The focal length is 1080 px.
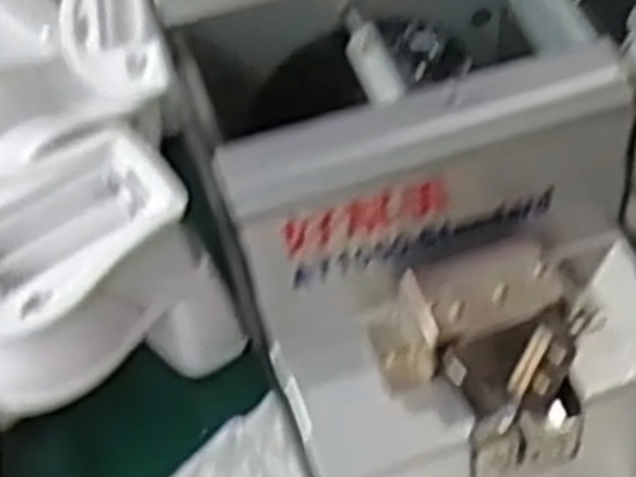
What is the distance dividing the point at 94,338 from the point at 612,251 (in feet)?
0.587

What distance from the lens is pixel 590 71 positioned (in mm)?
317

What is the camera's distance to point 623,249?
1.159ft

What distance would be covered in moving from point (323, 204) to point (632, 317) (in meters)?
0.109

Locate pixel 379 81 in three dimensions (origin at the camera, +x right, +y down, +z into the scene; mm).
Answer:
(20, -49, 347)

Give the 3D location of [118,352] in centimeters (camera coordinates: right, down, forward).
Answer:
(-6.9, 4.0, 39.1)

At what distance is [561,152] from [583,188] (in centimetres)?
2.0

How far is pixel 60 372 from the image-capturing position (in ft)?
1.267

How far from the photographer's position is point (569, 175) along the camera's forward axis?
1.088 feet

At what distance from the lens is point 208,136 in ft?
1.064

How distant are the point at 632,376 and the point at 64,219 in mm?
194

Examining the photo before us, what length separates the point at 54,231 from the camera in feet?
1.233

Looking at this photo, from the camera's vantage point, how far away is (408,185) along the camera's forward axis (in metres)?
0.311

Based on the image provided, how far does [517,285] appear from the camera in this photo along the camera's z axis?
1.059ft

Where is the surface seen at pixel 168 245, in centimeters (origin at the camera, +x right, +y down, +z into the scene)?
(-5.0, 0.3, 38.0)

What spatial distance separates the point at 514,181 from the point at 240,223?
0.085 m

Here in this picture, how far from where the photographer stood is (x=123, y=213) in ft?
1.238
